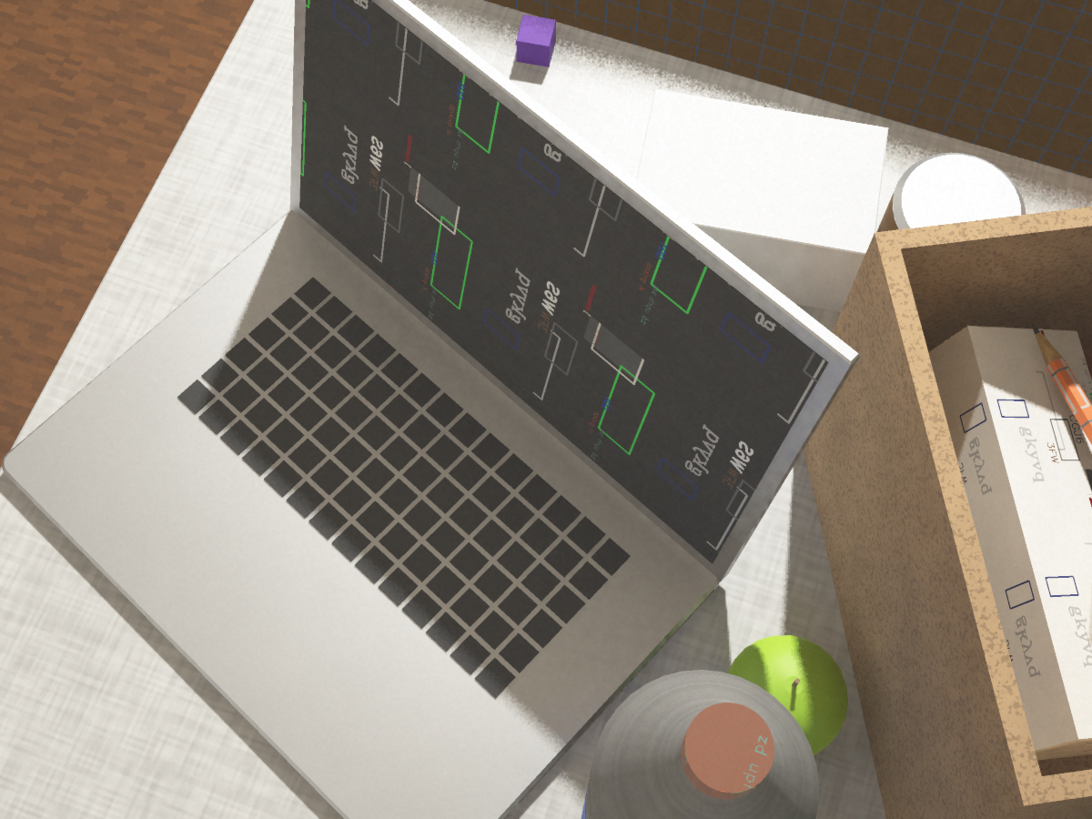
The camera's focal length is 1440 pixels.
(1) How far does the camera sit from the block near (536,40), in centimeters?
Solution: 94.6cm
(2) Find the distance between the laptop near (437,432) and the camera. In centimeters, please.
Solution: 84.7cm
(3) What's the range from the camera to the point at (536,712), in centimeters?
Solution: 78.4cm
